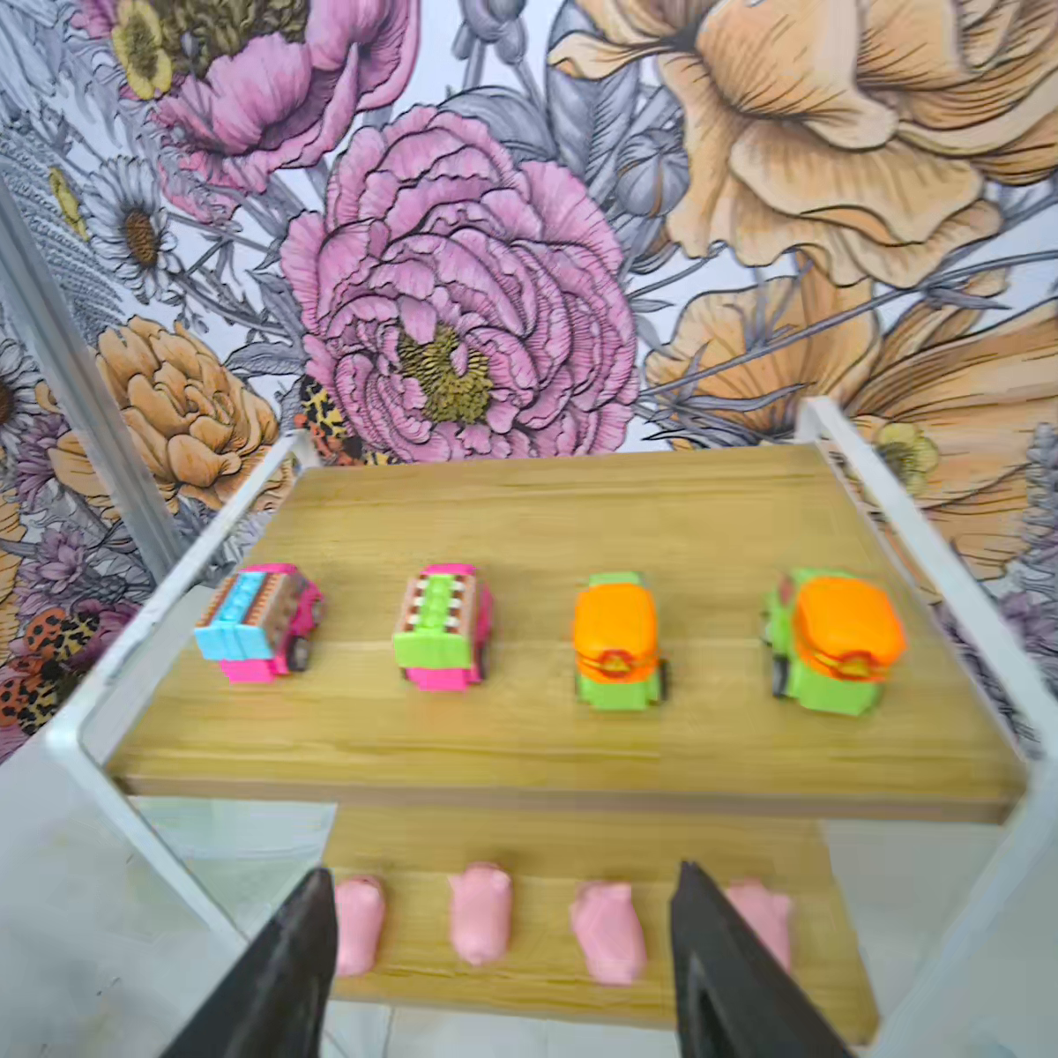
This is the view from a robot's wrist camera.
how wide would u say the orange-and-green car seen at column 615, row 629 is 2.4 centimetres
Give the 3D distance separating the pink car seen at column 257, row 626 and the orange-and-green car seen at column 615, row 629. 12.1 centimetres
I need the width of the pink car seen at column 257, row 626. 4.1 centimetres
What's the camera depth reading for the orange-and-green car seen at column 615, row 629? 17.8 centimetres
The pink car seen at column 257, row 626 is how far from the camera? 20.4 centimetres
